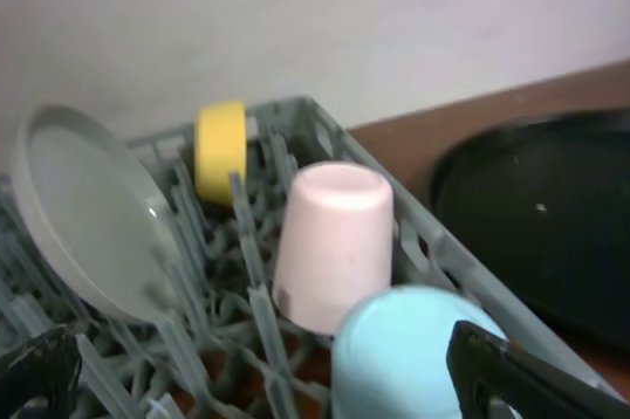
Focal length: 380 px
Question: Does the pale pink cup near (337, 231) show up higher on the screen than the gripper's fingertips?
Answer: yes

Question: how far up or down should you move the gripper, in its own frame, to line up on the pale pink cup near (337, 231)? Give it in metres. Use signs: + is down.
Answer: 0.029

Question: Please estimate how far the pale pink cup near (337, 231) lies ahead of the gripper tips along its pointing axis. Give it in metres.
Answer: 0.108

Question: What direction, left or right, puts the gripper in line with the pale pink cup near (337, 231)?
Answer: right

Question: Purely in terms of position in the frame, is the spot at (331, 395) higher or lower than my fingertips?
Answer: lower

